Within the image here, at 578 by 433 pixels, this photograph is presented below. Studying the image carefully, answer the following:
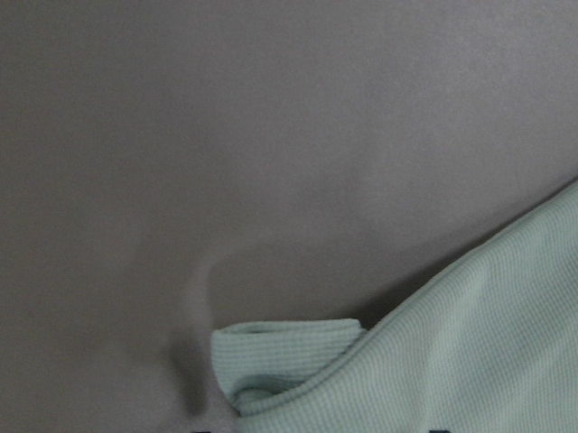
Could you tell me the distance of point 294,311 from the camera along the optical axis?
6.84 inches

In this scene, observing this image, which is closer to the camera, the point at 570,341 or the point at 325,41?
the point at 325,41

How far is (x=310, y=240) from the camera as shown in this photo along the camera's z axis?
172mm

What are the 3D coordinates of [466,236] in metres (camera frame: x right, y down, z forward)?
(0.079, 0.008, 0.188)

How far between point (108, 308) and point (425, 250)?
5.20 inches

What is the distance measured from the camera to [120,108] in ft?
0.505

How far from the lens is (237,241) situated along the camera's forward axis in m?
0.166

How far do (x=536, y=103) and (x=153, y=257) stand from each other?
18.0 centimetres

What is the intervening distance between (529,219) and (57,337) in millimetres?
203

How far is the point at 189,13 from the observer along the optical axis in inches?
6.16

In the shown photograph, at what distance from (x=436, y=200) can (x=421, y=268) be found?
3.0 cm

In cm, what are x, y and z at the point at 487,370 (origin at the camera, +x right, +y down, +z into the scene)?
(8.7, 6.7, 18.5)

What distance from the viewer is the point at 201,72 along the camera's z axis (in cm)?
15.9

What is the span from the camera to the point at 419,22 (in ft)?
0.578

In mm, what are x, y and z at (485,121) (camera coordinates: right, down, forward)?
(87, -43, 186)

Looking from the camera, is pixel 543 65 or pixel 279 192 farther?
pixel 543 65

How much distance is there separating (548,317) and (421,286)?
0.061 meters

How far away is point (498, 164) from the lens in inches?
7.44

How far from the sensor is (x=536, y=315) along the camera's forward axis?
0.190 metres

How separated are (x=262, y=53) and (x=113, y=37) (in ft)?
0.178
